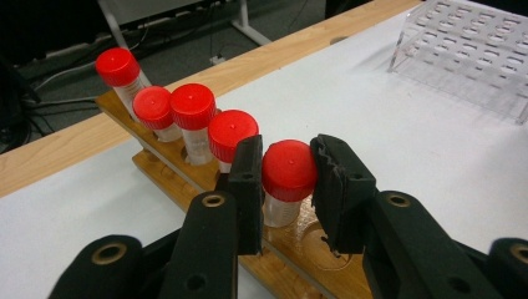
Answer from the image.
[INFO] breadth of the red screw cap located at (116, 64): 2.0 cm
[INFO] the red screw cap located at (116, 64) depth value: 15.0 cm
[INFO] range the red-capped graduated centrifuge tube located at (151, 105) to the red screw cap located at (116, 64): 3.7 cm
